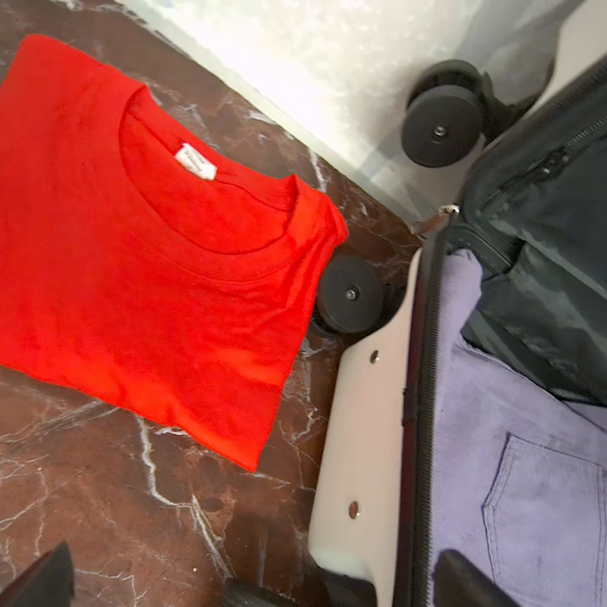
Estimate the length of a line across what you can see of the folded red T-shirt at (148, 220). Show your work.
True size: about 20.4 cm
Opposite edges: (78, 390), (187, 129)
Apparent size = sqrt((187 - 78)^2 + (390 - 129)^2) = 283 px
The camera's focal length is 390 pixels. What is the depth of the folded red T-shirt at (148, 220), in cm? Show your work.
Depth = focal length * true size / apparent size = 390 * 20.4 / 283 = 28.1 cm
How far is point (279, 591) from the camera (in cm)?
27.5
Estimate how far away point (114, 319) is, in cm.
25.2
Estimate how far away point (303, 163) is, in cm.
38.4
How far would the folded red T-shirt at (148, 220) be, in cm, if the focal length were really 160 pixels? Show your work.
Depth = focal length * true size / apparent size = 160 * 20.4 / 283 = 11.5 cm
